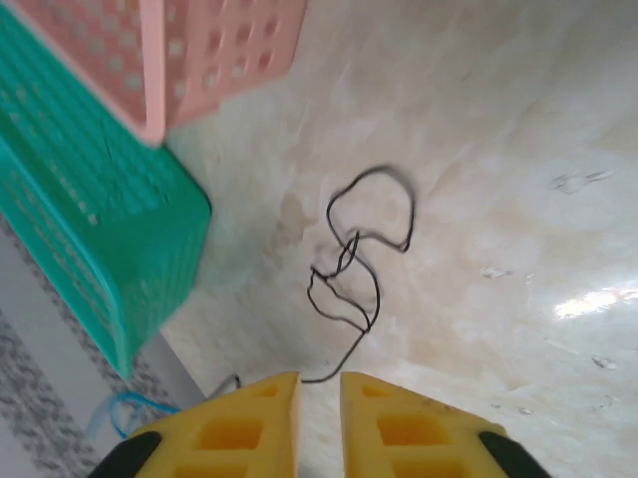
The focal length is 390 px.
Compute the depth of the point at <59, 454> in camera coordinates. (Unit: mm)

Maybe 596 millimetres.

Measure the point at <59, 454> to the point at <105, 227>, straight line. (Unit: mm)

It comes to 551 millimetres.

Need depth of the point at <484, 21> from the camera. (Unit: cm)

The depth is 13.0 centimetres.

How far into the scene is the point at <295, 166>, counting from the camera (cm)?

It's 22.9 centimetres away.

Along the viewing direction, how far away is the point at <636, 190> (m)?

0.123 metres from the camera.

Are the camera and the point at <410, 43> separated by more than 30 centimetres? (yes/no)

No

